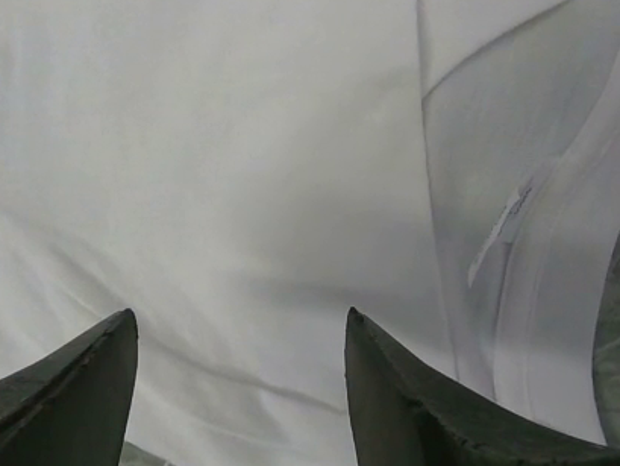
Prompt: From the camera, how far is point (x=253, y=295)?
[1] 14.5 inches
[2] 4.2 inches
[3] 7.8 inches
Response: [3] 7.8 inches

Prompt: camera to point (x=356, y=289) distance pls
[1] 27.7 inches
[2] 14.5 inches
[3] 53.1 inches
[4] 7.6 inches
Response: [4] 7.6 inches

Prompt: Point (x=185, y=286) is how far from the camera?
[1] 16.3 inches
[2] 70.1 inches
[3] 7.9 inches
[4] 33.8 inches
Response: [3] 7.9 inches

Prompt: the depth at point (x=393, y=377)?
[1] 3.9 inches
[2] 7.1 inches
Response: [1] 3.9 inches

